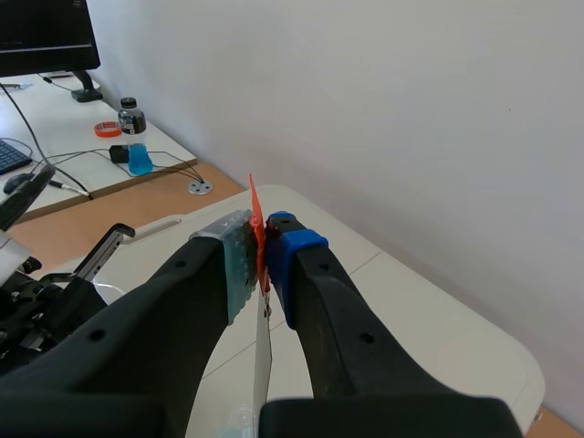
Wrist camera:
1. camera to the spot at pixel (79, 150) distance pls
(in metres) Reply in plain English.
From the lens, the spot at pixel (79, 150) is about 1.137 m away.
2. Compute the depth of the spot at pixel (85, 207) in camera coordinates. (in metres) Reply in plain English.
The spot at pixel (85, 207) is at a depth of 0.939 m.
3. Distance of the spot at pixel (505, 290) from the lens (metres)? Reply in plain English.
The camera's distance to the spot at pixel (505, 290) comes out to 0.612 m.
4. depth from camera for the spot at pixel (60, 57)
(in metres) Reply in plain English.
The range from the camera to the spot at pixel (60, 57) is 1.195 m.
